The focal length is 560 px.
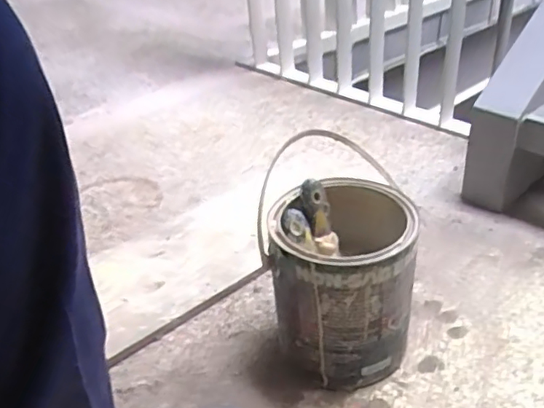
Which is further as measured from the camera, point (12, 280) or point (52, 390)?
point (52, 390)

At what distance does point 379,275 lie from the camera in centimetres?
54.7

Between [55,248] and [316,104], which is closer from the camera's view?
[55,248]

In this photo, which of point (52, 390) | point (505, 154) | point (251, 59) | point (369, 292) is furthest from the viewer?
point (251, 59)

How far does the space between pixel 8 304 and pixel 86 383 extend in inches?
3.91

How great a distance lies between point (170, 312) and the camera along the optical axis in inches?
29.89

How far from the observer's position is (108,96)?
151.1 cm

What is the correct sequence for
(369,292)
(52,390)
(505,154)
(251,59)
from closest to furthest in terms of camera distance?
(52,390) → (369,292) → (505,154) → (251,59)

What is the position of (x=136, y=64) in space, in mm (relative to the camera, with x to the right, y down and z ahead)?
(-377, -390, 1707)

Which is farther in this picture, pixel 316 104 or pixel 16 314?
pixel 316 104

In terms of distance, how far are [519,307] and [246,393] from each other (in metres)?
0.383

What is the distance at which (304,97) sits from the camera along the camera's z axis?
1.385m

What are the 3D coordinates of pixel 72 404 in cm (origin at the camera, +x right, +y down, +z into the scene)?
(-14.2, 14.4, 40.9)

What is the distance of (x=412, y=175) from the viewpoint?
3.368 ft

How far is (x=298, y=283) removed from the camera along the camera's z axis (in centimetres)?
57.8

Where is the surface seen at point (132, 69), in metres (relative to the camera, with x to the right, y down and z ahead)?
(-0.380, -0.366, 1.662)

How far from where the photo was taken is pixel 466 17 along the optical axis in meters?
2.181

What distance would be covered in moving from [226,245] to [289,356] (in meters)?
0.266

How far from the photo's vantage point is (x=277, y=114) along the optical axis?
4.348ft

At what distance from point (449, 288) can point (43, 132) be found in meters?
0.601

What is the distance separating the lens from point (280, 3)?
1728mm

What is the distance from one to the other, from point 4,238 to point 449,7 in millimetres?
2047

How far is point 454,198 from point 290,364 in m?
0.471
